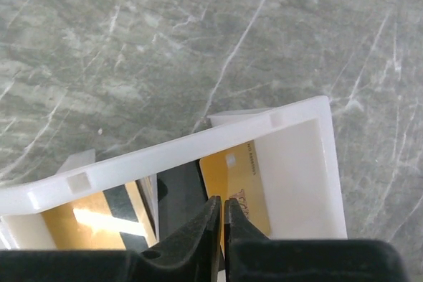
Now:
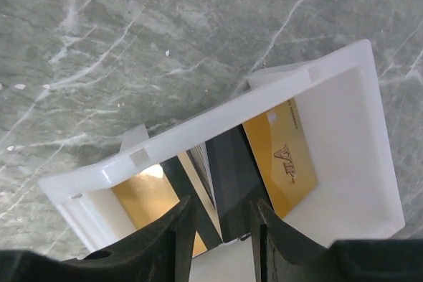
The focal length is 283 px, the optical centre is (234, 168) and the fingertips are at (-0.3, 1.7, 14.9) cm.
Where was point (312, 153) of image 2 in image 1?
[266, 199]
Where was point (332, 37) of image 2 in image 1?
[269, 84]
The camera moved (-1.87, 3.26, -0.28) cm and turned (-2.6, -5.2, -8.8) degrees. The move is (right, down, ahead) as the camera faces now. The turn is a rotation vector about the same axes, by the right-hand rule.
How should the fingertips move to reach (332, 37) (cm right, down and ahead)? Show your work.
Same point in image 1: (269, 84)
Lens distortion: small
Without the rotation = (269, 84) rotated by (2.6, 5.2, 8.8) degrees = (310, 77)
Disparity in y = 77 − 37 = 40 px
Pixels from centre = 77 − 168 = -91 px
Depth = (focal length × move down − pixels from centre × move ahead) / disparity = (283 × 3.26 − (-91) × (-0.28)) / 40 = (922.58 − 25.48) / 40 = 897.1 / 40 = 22.4 cm
Right of the camera = (x − centre x) × depth / focal length = (332 − 234) × 22.4 / 283 = 7.8 cm
Down from the camera = (y − centre y) × depth / focal length = (37 − 168) × 22.4 / 283 = -10.4 cm
Offset = (right, down, depth) − fingertips = (7.8, -10.4, 22.4) − (-0.3, 1.7, 14.9) = (8.1, -12.1, 7.5) cm
If I closed now, would that point be between the fingertips? no
